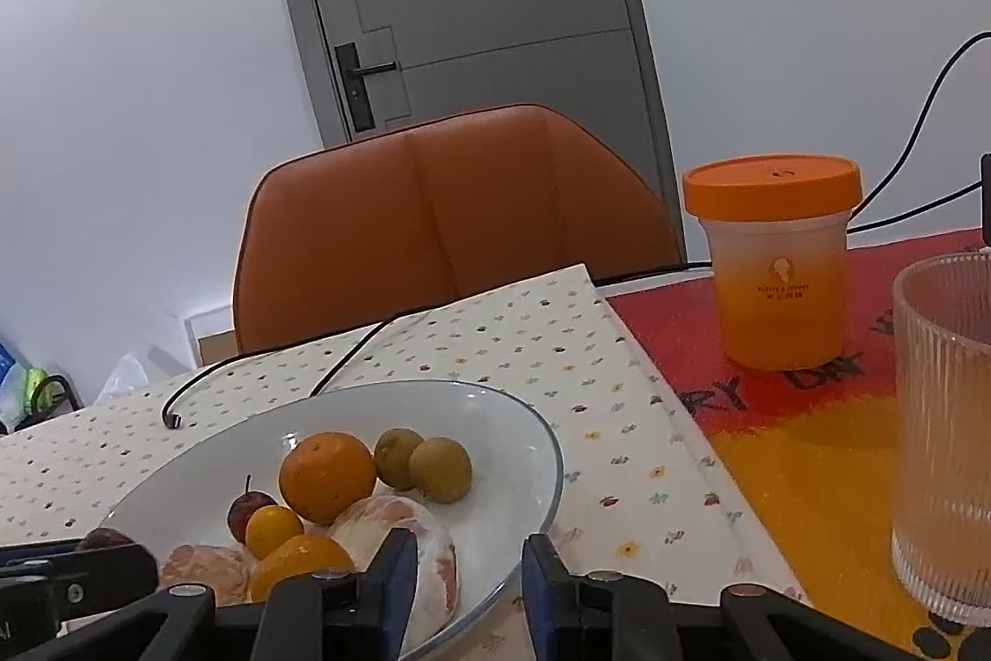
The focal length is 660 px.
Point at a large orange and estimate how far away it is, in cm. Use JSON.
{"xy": [328, 473], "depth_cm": 27.2}
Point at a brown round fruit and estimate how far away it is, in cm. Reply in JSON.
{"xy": [440, 468], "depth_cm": 27.4}
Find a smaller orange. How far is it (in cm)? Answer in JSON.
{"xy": [309, 552], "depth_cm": 21.4}
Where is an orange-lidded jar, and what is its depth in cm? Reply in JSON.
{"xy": [773, 218], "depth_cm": 29.1}
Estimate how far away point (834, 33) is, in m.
0.765
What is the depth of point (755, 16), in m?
0.963
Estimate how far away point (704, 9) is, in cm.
114.5
